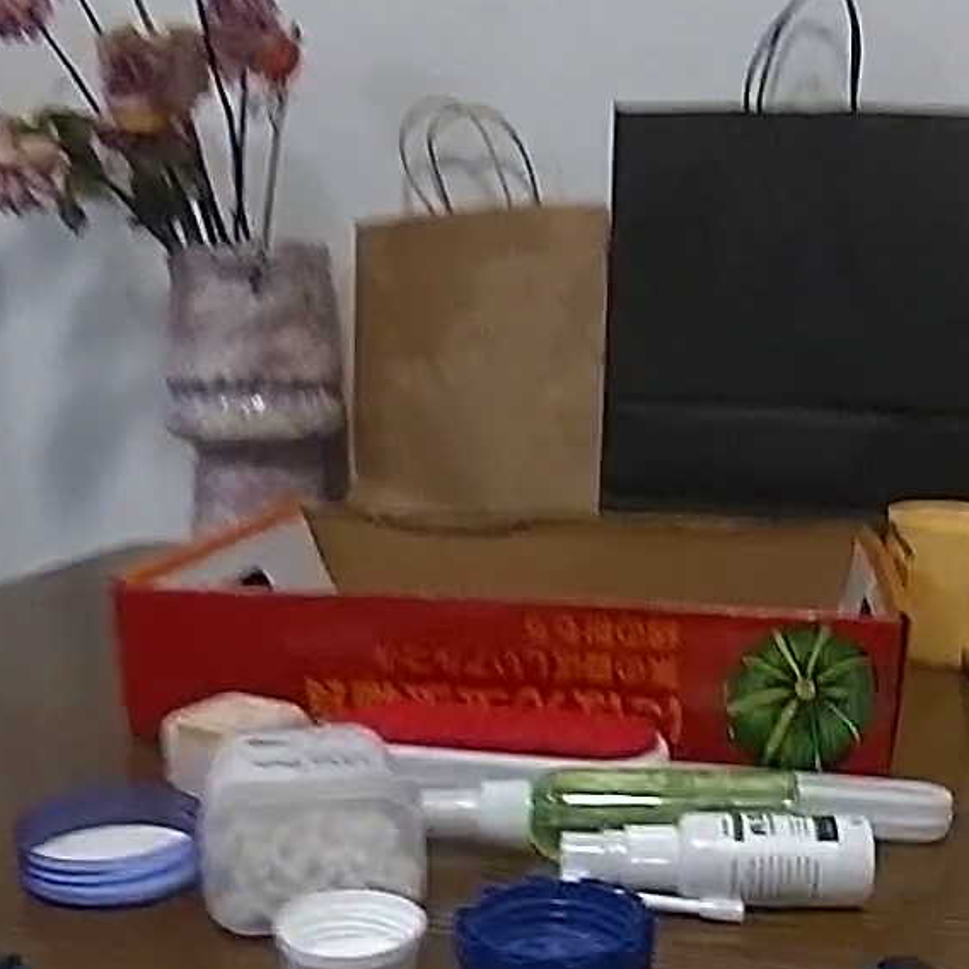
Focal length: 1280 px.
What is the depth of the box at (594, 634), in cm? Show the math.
True size ≈ 31.9 cm
Opposite edges: (115, 611), (901, 650)
Apparent size = √((901 − 115)² + (650 − 611)²) = 787 px
Distance = focal length × true size ÷ apparent size = 1280 × 31.9 ÷ 787 = 51.9 cm
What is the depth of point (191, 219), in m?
0.878
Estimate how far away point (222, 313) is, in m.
0.872
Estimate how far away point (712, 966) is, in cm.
34.7
